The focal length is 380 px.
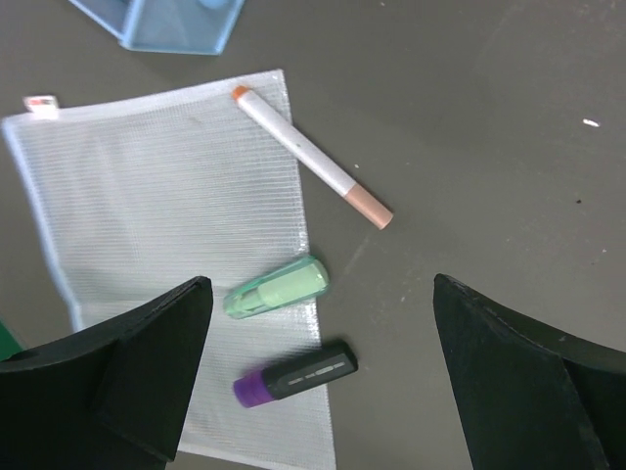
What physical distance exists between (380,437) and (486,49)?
27.6cm

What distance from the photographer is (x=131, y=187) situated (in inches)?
11.37

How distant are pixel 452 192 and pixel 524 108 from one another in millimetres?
57

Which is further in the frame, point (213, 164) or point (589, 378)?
point (213, 164)

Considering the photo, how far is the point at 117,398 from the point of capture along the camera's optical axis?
0.273ft

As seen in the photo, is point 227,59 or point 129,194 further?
point 129,194

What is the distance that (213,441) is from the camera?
35.7cm

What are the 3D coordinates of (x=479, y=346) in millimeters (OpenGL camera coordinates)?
(44, -30, -104)

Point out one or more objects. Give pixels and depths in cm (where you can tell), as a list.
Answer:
- tan cap (369, 207): 23.1 cm
- clear mesh sleeve (156, 245)
- purple cap (253, 389): 29.8 cm
- green highlighter (278, 289): 26.3 cm

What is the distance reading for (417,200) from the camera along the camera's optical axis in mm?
230

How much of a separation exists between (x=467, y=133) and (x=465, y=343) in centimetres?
13.5

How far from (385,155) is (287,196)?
70 mm

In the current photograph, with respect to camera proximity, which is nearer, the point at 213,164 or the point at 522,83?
the point at 522,83

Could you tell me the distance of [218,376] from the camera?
0.328m

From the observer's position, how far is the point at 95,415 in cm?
7.5

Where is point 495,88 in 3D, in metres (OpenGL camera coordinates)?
(0.093, 0.077, -0.199)

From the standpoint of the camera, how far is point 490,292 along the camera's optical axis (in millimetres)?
235

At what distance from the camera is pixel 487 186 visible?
8.50 inches
